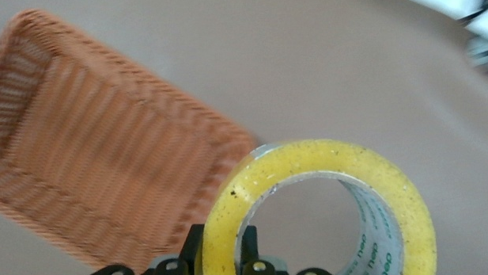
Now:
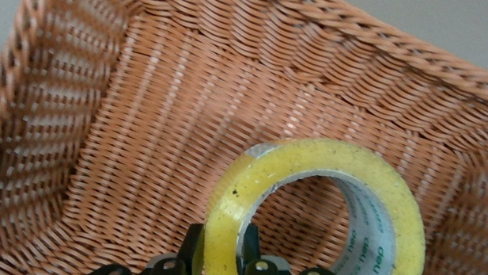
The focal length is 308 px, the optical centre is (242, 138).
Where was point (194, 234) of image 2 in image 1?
on the gripper
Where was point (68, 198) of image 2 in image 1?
[8, 148]
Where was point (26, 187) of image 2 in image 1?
out of view
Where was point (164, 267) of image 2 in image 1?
on the gripper
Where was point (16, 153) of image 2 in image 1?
out of view
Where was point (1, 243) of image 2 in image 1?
out of view
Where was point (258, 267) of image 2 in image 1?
on the gripper
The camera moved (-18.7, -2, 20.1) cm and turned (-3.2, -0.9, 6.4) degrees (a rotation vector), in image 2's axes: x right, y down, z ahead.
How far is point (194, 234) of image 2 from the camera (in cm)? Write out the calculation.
Match in image 1: it moves with the camera, so can't triangulate
Estimated depth ≈ 15.3 cm
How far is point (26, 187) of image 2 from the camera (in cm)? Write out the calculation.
Match in image 1: out of view, so can't triangulate
Estimated depth ≈ 20.3 cm
